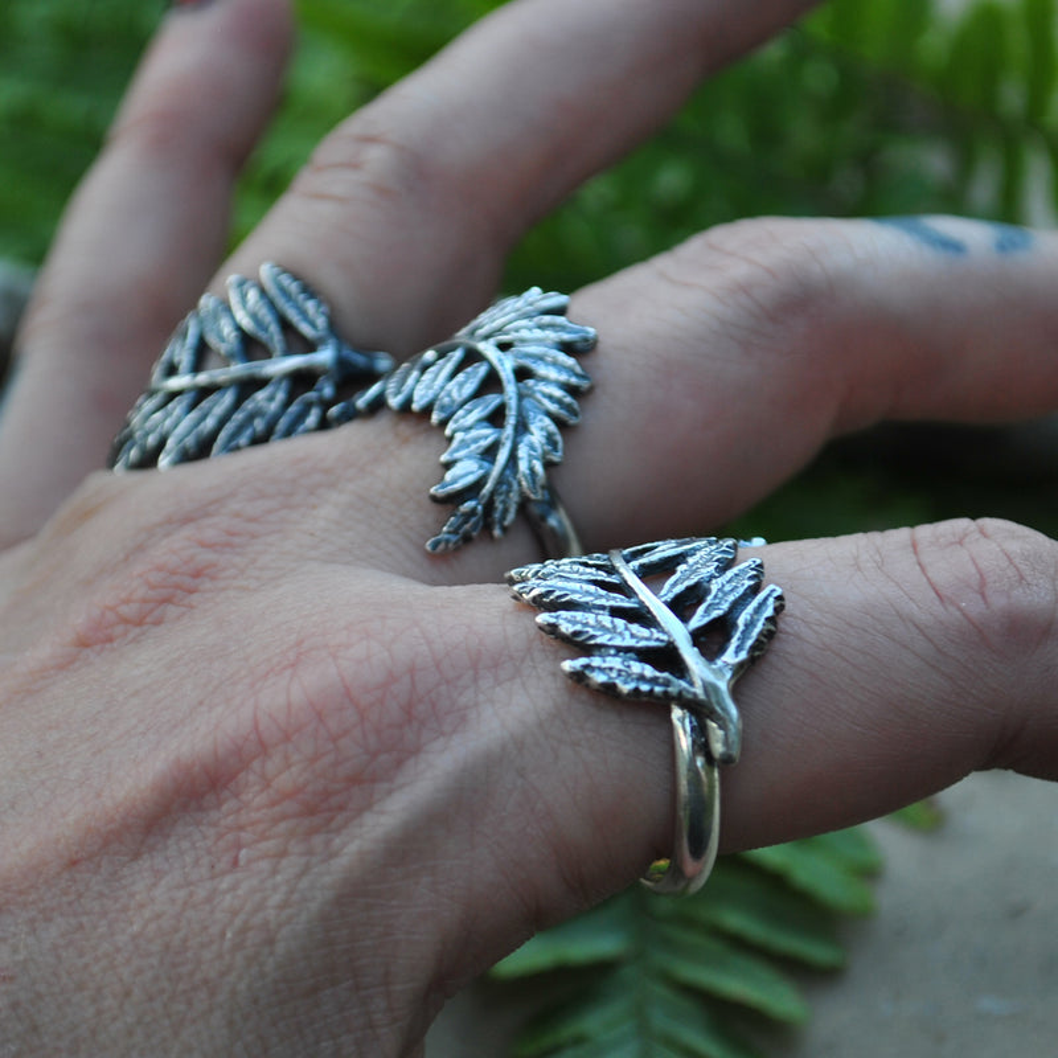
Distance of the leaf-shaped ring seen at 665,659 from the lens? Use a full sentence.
From the lens, the leaf-shaped ring seen at 665,659 is about 10.9 centimeters away.

